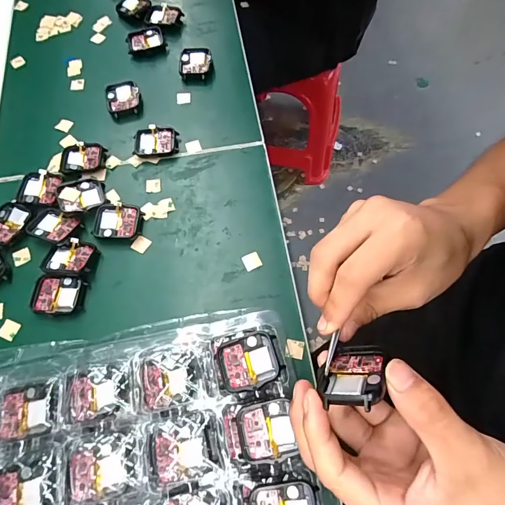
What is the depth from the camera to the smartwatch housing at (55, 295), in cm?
32.5
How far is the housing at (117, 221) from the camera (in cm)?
35.2
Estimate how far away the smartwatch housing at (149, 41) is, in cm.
45.1
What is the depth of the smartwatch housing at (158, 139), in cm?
38.9
